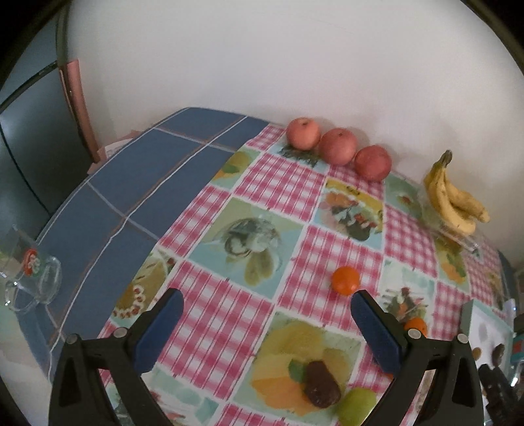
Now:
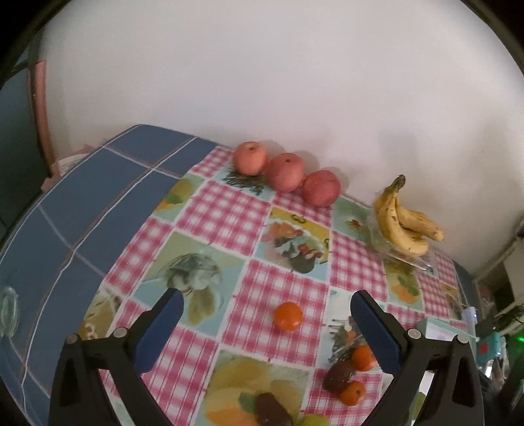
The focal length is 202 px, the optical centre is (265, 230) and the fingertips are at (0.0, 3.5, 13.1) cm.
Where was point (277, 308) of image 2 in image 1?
[334, 273]
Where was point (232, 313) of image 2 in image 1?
[290, 275]
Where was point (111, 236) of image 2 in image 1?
[167, 203]
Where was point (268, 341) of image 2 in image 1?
[324, 306]
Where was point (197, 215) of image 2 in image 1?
[255, 183]
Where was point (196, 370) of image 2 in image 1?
[248, 333]
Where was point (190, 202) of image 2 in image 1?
[247, 172]
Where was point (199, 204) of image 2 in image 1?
[256, 173]
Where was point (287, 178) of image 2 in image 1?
[340, 151]
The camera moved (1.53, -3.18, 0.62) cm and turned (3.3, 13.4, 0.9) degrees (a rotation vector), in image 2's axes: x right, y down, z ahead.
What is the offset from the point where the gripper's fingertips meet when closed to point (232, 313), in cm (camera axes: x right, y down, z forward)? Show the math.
Same point in image 1: (290, 275)
Lens distortion: too large to triangulate
Estimated depth ≈ 22.5 cm
Right of the camera ≈ -3.9 cm
Down from the camera ≈ 9.9 cm
Offset = (right, down, depth) − fingertips = (-3.9, 9.9, 22.5) − (0.0, 3.5, 13.1) = (-3.9, 6.4, 9.4) cm
Is that point where the fingertips would close? no
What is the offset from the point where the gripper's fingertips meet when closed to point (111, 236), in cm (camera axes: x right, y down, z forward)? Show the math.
Same point in image 1: (167, 203)
Lens distortion: too large to triangulate
Estimated depth ≈ 23.1 cm
Right of the camera ≈ -22.4 cm
Down from the camera ≈ 0.8 cm
Offset = (right, down, depth) − fingertips = (-22.4, 0.8, 23.1) − (0.0, 3.5, 13.1) = (-22.4, -2.7, 10.0) cm
Is that point where the fingertips would close? no
